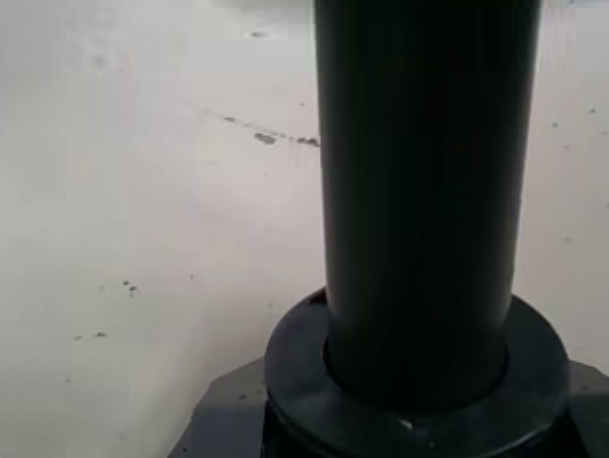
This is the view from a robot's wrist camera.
From the lens, the spot at pixel (331, 116) is about 2.4 inches away.
In the depth comparison of the spot at pixel (120, 259) and the spot at pixel (436, 283), the closer one is the spot at pixel (436, 283).
The distance from the camera to the spot at pixel (142, 355) is 4.3 inches.
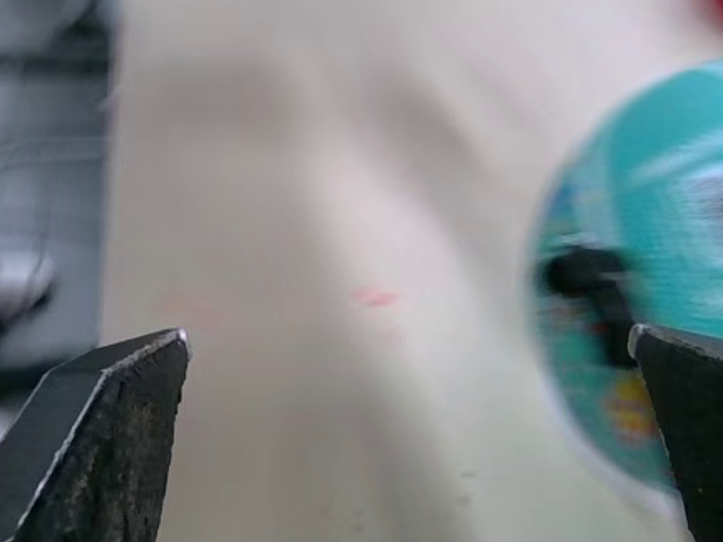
From the lens, the spot at pixel (678, 214) is about 8.0 inches away.
In the depth comparison of the spot at pixel (136, 464) and the spot at pixel (467, 482), the closer one is the spot at pixel (136, 464).
The distance from the camera to the spot at pixel (121, 368) is 2.9 inches.
